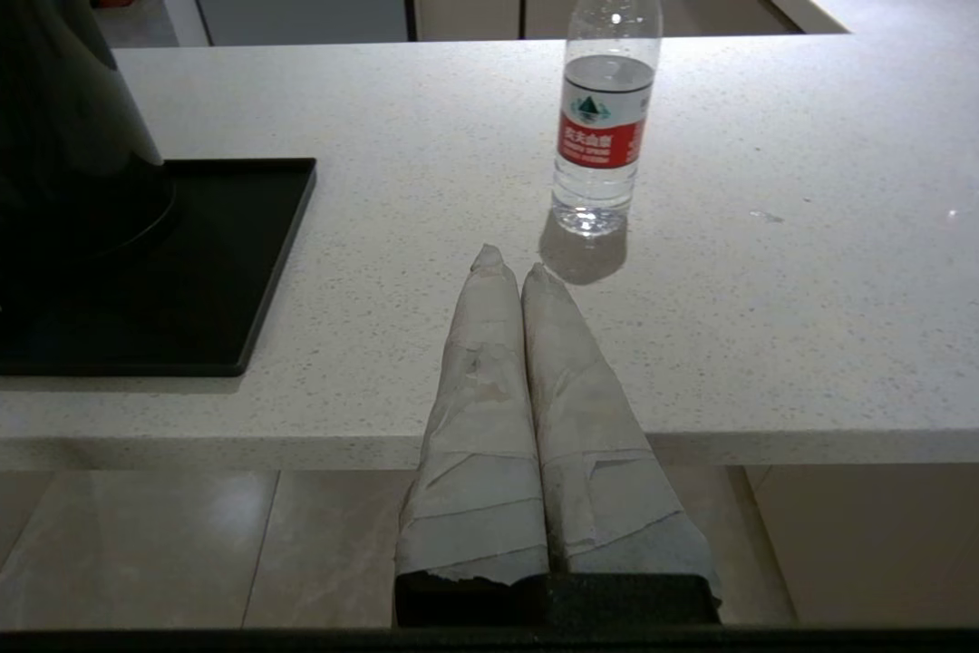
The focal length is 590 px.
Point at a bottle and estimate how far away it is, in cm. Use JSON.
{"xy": [616, 42], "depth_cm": 36.4}
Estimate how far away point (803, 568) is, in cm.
99.0
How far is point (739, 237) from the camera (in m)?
0.456
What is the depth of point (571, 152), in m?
0.416
